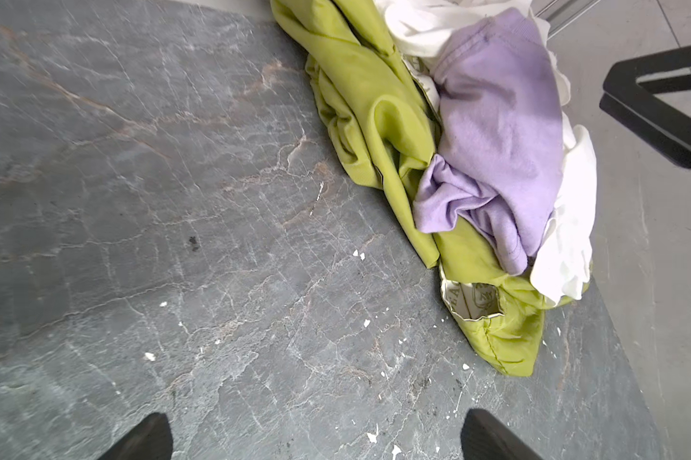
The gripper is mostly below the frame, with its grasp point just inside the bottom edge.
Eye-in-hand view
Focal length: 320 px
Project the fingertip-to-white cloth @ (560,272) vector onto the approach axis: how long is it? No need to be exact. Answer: Roughly 0.21 meters.
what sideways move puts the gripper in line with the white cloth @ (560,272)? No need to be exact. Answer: Right by 0.24 meters.
